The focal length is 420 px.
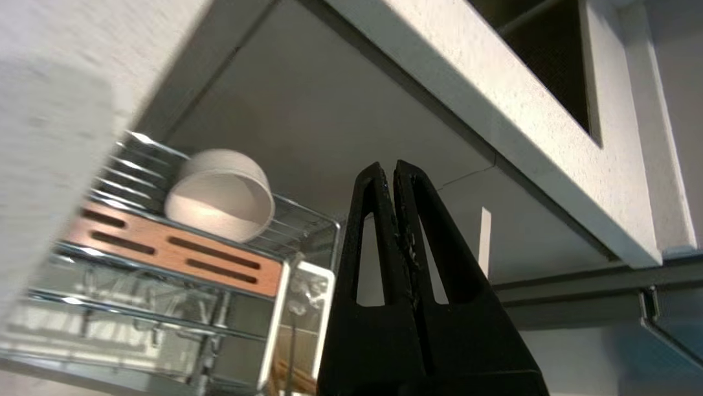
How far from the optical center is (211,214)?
0.497m

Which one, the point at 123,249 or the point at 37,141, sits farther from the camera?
the point at 123,249

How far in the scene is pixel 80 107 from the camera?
19.1 cm

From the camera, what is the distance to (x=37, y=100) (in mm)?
180

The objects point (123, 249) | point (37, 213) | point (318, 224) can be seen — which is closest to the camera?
point (37, 213)

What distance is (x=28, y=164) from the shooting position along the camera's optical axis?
17.2 cm

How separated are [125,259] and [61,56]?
0.277m

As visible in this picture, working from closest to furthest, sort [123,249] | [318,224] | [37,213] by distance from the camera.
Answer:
[37,213] → [123,249] → [318,224]

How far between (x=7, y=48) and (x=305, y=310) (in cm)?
42.5

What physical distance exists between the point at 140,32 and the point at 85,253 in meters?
0.274

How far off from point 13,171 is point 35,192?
11 mm

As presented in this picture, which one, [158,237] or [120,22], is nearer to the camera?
[120,22]

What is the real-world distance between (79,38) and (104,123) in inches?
1.66

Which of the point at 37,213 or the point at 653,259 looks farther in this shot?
the point at 653,259

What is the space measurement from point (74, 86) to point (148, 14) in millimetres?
57

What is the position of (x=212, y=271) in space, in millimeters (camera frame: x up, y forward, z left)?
(-80, 463, 152)

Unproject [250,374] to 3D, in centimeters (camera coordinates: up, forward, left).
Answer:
(-21.6, 51.3, 12.4)

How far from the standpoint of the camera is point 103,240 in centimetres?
41.0

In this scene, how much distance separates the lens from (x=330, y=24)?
39.2 centimetres

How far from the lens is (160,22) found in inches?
8.79

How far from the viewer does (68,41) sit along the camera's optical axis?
19.5cm

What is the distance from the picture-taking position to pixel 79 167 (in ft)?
0.601

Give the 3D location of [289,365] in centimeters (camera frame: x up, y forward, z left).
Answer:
(-19.4, 48.6, 7.2)
